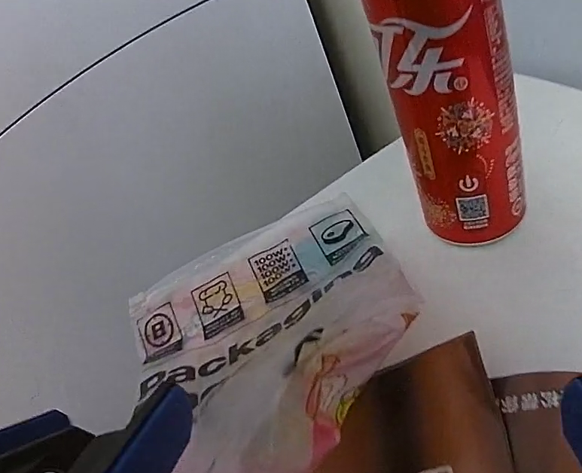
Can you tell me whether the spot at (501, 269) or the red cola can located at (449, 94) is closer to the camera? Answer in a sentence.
I'd say the red cola can located at (449, 94).
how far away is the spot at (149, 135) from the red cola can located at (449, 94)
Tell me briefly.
0.29 metres
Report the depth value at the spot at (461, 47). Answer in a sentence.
The spot at (461, 47) sits about 0.15 metres away.
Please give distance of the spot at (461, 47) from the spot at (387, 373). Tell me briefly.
roughly 0.14 metres
